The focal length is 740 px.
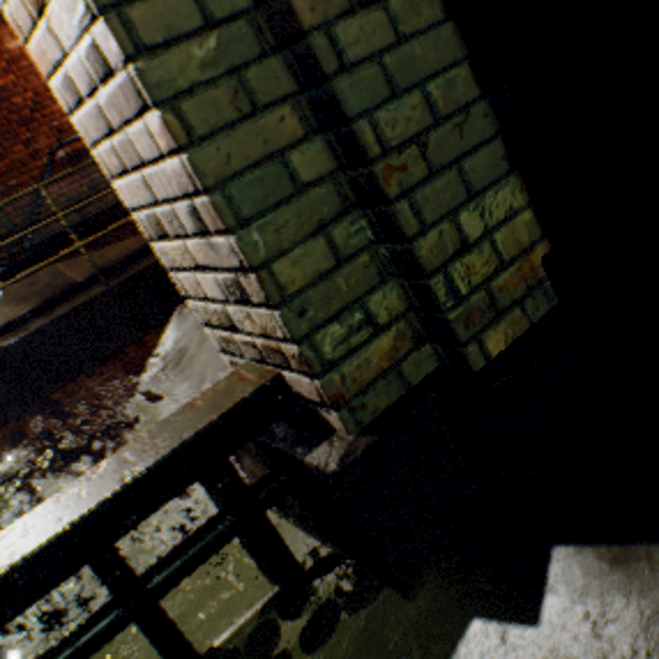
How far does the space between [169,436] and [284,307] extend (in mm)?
472

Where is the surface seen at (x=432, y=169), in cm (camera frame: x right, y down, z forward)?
(23, -36, 161)

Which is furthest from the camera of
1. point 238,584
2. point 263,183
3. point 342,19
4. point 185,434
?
point 238,584

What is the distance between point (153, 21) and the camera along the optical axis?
1491 mm

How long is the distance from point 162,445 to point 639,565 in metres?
1.11

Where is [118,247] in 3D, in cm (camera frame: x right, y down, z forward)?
(-273, -113, 1061)

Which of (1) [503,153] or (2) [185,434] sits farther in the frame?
(2) [185,434]

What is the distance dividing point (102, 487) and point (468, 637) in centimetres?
88

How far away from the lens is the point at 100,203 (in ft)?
36.6

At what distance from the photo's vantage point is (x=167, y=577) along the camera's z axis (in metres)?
1.90

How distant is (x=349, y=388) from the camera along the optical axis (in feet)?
5.70

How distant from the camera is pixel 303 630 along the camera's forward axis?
1781 millimetres

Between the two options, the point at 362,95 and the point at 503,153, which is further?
the point at 503,153

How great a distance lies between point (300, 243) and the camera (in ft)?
5.44

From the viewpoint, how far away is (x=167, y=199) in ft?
5.95

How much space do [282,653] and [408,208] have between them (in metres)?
1.04

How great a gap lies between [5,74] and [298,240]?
33.7 feet

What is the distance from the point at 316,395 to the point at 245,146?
59 centimetres

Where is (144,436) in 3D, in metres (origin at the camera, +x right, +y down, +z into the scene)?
(-0.44, 0.26, 1.98)

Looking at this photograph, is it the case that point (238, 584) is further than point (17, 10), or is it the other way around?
point (238, 584)

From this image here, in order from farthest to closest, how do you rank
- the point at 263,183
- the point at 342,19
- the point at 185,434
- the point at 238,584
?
1. the point at 238,584
2. the point at 185,434
3. the point at 263,183
4. the point at 342,19

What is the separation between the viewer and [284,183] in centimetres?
163

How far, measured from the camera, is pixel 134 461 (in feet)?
6.06
